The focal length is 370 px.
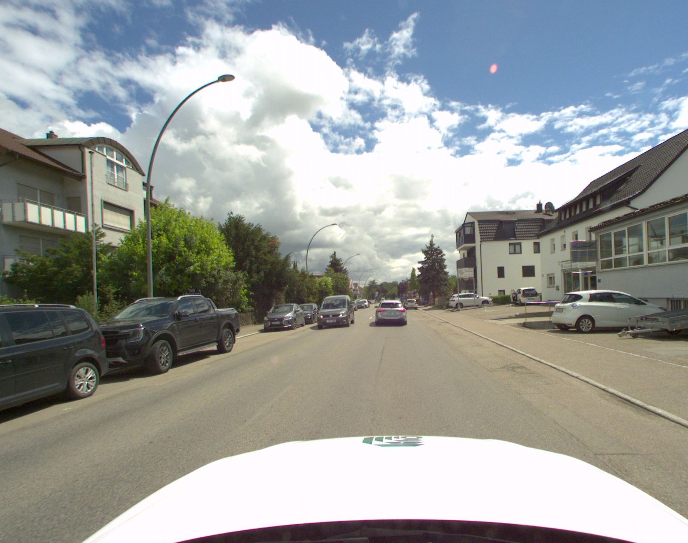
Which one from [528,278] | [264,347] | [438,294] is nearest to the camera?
[264,347]

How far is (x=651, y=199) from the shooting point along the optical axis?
21.9m

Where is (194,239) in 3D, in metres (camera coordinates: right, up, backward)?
(-7.33, 1.51, -19.58)

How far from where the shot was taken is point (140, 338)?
28.0 feet

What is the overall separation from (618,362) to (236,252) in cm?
2343

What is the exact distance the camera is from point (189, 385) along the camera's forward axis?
7313 millimetres

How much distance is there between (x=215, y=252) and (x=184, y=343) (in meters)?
12.2

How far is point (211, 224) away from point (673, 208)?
72.4 feet

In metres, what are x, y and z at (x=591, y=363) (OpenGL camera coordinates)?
(5.15, -1.89, -6.94)

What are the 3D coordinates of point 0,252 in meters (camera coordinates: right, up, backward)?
(-16.97, 0.82, -20.74)

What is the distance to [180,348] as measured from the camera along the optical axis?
31.7 ft

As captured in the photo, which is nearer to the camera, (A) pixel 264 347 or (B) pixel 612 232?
(A) pixel 264 347

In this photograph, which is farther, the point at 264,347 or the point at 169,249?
the point at 169,249

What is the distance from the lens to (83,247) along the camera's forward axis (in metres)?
20.2

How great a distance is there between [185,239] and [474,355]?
1601 centimetres

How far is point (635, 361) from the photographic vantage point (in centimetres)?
666

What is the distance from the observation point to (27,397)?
5.86m

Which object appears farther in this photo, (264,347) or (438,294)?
(438,294)

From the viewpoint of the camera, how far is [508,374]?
6706 mm

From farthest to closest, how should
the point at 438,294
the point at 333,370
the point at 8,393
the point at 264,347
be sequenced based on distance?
the point at 438,294 > the point at 264,347 > the point at 333,370 > the point at 8,393

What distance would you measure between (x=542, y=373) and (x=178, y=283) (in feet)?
57.3

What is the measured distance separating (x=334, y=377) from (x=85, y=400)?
414 centimetres

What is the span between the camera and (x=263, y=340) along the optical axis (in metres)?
15.3
